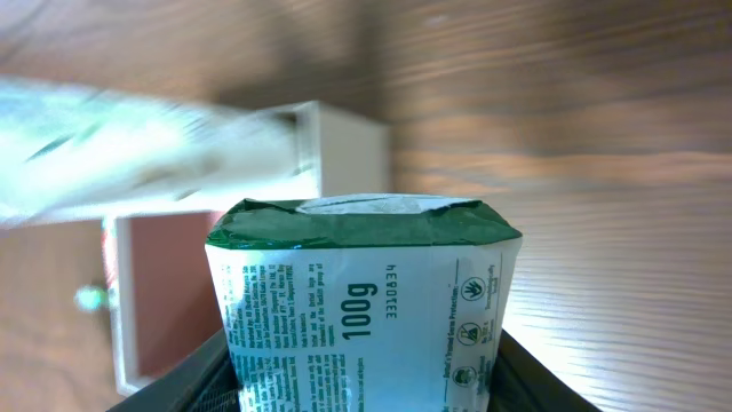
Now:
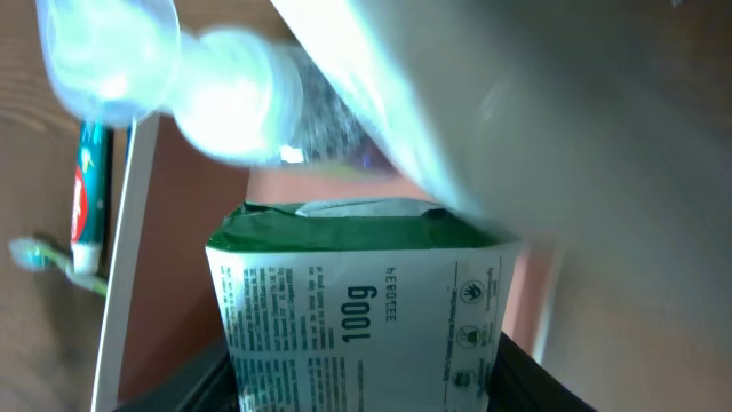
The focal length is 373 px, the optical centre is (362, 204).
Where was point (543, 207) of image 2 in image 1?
[393, 183]
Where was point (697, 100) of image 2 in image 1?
[469, 83]
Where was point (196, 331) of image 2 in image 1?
[190, 322]
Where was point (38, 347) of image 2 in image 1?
[108, 363]
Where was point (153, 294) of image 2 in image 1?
[148, 297]
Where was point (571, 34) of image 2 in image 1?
[384, 55]
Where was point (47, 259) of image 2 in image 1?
[101, 296]
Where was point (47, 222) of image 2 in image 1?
[97, 270]
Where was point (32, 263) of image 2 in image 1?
[93, 302]
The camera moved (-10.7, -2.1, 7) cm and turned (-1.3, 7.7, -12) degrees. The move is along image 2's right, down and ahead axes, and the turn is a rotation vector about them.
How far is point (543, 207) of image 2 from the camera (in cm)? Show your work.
In image 1: (393, 183)
Lens distortion: small
Corrected for the turn = (393, 183) rotated by (1.3, -7.7, 12) degrees = (348, 176)
Disparity in x = 348 - 543 = -195 px
Pixels from centre = 348 - 362 = -14 px
Depth = (focal length · move right - pixels from centre · move ahead) / disparity = (373 · (-10.7) - (-14) · 7) / (-195) = (-3991.1 - (-98)) / (-195) = -3893.1 / (-195) = 20.0 cm
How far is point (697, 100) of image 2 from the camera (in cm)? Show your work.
In image 1: (469, 83)
Lens distortion: small
Corrected for the turn = (469, 83) rotated by (1.3, -7.7, 12) degrees = (440, 97)
Disparity in x = 440 - 697 = -257 px
Pixels from centre = 440 - 362 = 78 px
Depth = (focal length · move right - pixels from centre · move ahead) / disparity = (373 · (-10.7) - 78 · 7) / (-257) = (-3991.1 - 546) / (-257) = -4537.1 / (-257) = 17.7 cm
